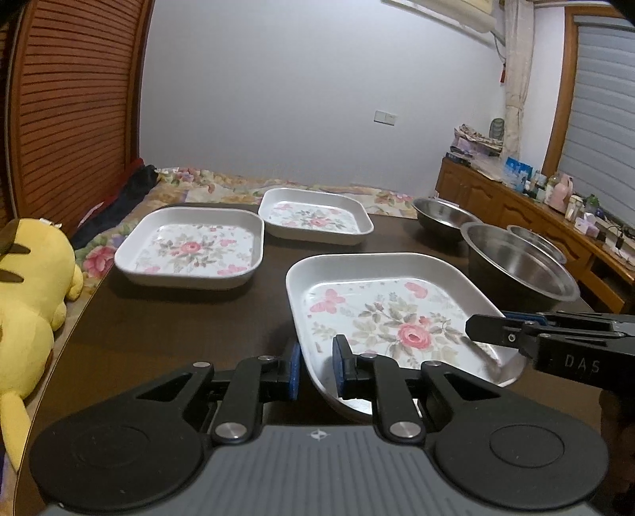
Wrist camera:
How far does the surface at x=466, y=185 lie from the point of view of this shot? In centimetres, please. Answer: 188 centimetres
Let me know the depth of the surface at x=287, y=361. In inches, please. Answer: 4 inches
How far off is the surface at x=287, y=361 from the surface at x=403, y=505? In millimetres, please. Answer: 72 millimetres
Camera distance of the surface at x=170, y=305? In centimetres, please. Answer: 22 centimetres
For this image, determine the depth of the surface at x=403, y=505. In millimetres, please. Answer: 40 millimetres
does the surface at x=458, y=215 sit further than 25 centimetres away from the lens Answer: yes
